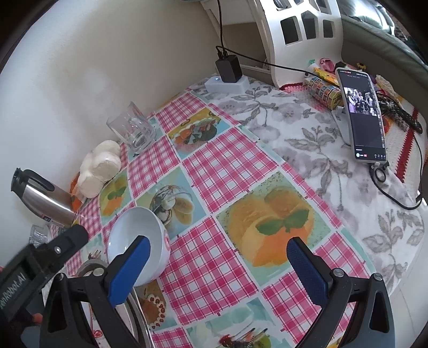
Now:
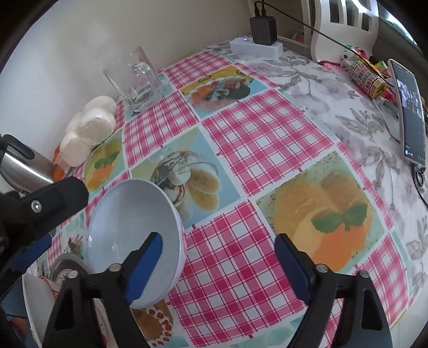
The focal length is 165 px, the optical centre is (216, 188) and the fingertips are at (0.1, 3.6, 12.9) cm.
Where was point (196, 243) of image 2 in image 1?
[179, 246]
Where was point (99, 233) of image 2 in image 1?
[114, 247]
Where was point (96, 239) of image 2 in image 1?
[112, 252]
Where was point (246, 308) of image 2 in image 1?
[213, 291]
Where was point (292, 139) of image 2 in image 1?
[244, 168]
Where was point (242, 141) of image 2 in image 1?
[208, 174]
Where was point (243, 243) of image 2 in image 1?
[208, 244]
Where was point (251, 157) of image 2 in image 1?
[213, 185]
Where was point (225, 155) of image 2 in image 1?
[197, 186]
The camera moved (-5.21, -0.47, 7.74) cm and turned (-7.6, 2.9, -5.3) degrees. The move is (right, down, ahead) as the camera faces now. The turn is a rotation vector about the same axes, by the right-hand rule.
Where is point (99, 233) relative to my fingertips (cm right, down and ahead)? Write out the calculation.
Same point in image 1: (114, 247)
Lens distortion: too large to triangulate
Depth: about 13.5 cm
Right of the camera: about -12.3 cm
Down from the camera: about 4.6 cm
From the fingertips = (right, down, depth) - fingertips = (-12.3, 4.6, 13.5) - (0.1, 3.6, 12.9) = (-12.4, 1.0, 0.6) cm
Would the fingertips close on that exact spot? no
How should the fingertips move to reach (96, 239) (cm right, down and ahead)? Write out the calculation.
Same point in image 1: (112, 252)
Lens distortion: too large to triangulate
Depth: about 13.1 cm
Right of the camera: about -12.5 cm
Down from the camera: about 5.2 cm
From the fingertips = (right, down, depth) - fingertips = (-12.5, 5.2, 13.1) - (0.1, 3.6, 12.9) = (-12.6, 1.6, 0.2) cm
Would the fingertips close on that exact spot? no
